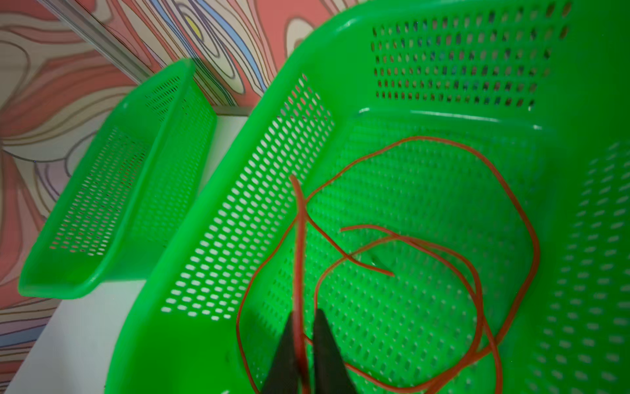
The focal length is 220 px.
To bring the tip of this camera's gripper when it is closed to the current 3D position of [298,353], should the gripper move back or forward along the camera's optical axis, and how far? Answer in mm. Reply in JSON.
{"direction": "back", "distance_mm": 27}

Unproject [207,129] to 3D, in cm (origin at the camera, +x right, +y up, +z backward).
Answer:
(-17.8, 11.4, -40.6)

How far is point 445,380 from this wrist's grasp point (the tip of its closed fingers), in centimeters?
12.6

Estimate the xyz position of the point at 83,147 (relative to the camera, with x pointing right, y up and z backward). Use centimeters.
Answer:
(-47.5, 9.8, -47.5)

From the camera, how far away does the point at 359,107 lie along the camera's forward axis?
271mm

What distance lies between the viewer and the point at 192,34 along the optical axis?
1.156 ft

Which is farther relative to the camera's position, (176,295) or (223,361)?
(223,361)

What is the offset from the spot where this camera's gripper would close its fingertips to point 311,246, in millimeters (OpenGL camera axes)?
(7, 1, -141)

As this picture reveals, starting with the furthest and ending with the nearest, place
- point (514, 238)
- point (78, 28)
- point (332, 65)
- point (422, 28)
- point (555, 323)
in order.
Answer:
1. point (78, 28)
2. point (332, 65)
3. point (422, 28)
4. point (514, 238)
5. point (555, 323)

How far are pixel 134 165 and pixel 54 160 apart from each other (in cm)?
13.9

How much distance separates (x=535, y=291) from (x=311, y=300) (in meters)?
0.165

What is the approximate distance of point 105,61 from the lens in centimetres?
47.3

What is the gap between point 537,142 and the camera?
0.177m

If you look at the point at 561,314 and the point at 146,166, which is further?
the point at 146,166

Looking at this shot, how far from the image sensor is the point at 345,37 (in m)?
0.220

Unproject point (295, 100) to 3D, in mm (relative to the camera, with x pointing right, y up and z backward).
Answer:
(-10, 95, -234)

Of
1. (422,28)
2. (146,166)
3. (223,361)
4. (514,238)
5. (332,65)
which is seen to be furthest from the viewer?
(146,166)

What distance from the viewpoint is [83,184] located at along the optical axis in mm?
411

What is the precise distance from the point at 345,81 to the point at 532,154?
18.0 centimetres

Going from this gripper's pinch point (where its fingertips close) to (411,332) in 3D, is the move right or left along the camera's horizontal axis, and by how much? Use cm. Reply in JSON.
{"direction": "right", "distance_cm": 8.1}

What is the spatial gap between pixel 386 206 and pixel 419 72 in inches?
4.92

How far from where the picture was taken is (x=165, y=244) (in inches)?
12.10

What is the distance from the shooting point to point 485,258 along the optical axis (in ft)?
0.542

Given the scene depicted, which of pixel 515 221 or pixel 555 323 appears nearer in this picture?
pixel 555 323

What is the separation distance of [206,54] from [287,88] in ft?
0.802

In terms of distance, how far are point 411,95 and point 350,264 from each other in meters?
0.175

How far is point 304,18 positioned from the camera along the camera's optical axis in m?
0.250
